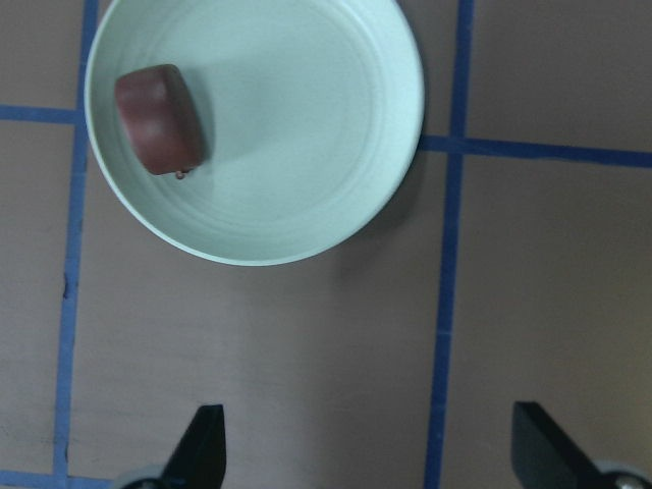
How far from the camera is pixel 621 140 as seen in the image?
0.302 m

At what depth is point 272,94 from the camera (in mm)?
305

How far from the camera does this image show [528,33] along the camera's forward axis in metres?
0.304

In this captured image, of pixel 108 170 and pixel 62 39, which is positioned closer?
pixel 108 170

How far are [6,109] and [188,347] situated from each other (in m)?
0.200

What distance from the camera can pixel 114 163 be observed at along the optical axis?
0.296 metres

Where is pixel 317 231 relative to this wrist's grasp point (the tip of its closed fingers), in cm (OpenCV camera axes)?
(-2.0, -6.6, 13.1)

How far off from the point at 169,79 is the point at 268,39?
0.071 m

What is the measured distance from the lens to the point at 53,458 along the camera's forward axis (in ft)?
1.028

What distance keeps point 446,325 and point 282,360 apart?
109 millimetres

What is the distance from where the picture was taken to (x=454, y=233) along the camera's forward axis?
305mm

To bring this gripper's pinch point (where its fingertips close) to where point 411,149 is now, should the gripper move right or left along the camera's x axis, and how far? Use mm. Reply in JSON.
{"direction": "right", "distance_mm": 38}

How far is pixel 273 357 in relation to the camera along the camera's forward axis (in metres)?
0.309

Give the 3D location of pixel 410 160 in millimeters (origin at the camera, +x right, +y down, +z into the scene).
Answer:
(49, -51, 291)

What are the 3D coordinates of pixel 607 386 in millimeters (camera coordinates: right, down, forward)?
(179, 92, 302)

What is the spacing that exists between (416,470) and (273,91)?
26.3cm

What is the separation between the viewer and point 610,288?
0.993ft

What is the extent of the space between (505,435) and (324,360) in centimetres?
12.7

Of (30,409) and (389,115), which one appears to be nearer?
(389,115)

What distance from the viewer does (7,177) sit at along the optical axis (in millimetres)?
314

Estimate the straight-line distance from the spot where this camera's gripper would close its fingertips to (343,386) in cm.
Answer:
15.1

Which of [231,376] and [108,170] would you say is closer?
[108,170]

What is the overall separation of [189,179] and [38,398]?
17.9 centimetres

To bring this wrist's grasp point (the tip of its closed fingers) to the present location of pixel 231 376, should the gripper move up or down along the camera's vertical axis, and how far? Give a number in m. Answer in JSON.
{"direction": "down", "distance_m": 0.029}

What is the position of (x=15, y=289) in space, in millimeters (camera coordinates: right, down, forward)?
(-211, 31, 314)
